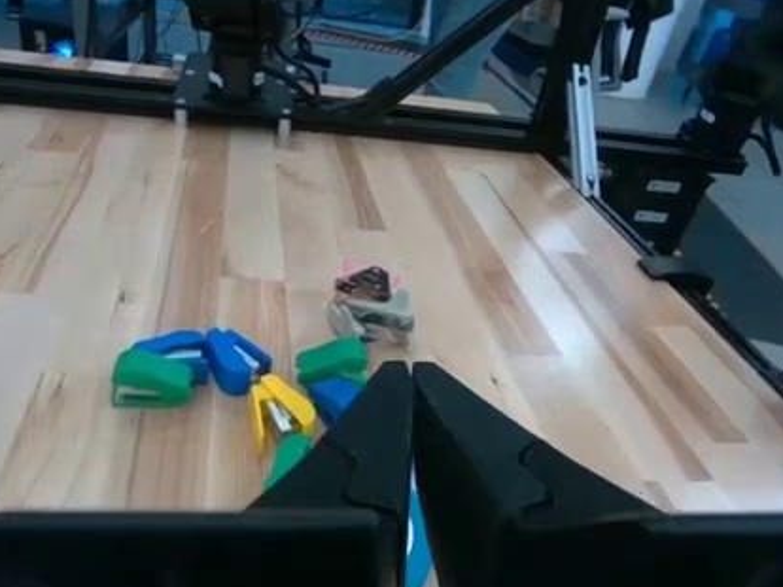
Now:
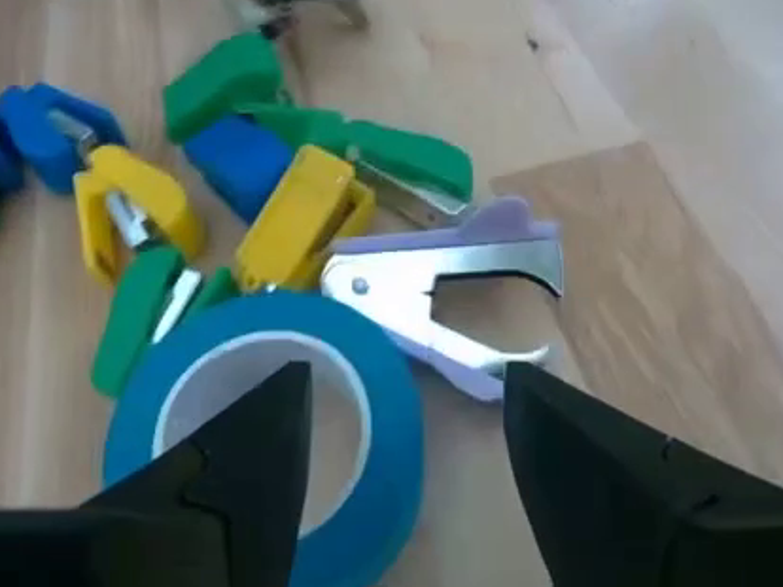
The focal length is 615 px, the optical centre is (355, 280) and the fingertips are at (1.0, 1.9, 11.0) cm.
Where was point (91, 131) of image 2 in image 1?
[257, 364]
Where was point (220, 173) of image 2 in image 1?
[326, 404]
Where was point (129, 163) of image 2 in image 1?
[284, 387]
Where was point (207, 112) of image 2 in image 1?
[326, 372]
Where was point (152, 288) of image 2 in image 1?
[295, 453]
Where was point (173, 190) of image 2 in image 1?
[309, 407]
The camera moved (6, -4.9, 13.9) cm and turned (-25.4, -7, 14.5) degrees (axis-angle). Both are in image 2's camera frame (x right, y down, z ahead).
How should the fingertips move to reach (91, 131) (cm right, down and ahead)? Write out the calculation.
Match in image 1: (257, 364)
Lens distortion: small
With the camera's turn undone = (257, 364) rotated by (25.4, 7, -14.5) degrees = (321, 101)
Shift in x = 321 − 91 = 230 px
Pixels from centre = 321 − 355 = -34 px
Depth = (focal length × move right − pixels from centre × move ahead) / shift = (615 × 6 − (-34) × 13.9) / 230 = (3690 − (-472.6)) / 230 = 4162.6 / 230 = 18.1 cm
Right of the camera = (x − centre x) × depth / focal length = (91 − 355) × 18.1 / 615 = -7.8 cm
Down from the camera = (y − centre y) × depth / focal length = (131 − 280) × 18.1 / 615 = -4.4 cm
From the fingertips = (right, down, depth) − fingertips = (-7.8, -4.4, 18.1) − (1.0, 1.9, 11.0) = (-8.8, -6.3, 7.1) cm
Between the fingers? no
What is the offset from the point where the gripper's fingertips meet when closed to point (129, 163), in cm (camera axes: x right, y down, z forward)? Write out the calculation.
Match in image 1: (284, 387)
Lens distortion: small
With the camera's turn undone = (284, 387) rotated by (25.4, 7, -14.5) degrees = (353, 117)
Shift in x = 353 − 129 = 224 px
Pixels from centre = 353 − 355 = -2 px
Depth = (focal length × move right − pixels from centre × move ahead) / shift = (615 × 6 − (-2) × 13.9) / 224 = (3690 − (-27.8)) / 224 = 3717.8 / 224 = 16.6 cm
Right of the camera = (x − centre x) × depth / focal length = (129 − 355) × 16.6 / 615 = -6.1 cm
Down from the camera = (y − centre y) × depth / focal length = (163 − 280) × 16.6 / 615 = -3.2 cm
From the fingertips = (right, down, depth) − fingertips = (-6.1, -3.2, 16.6) − (1.0, 1.9, 11.0) = (-7.1, -5.1, 5.6) cm
Between the fingers? no
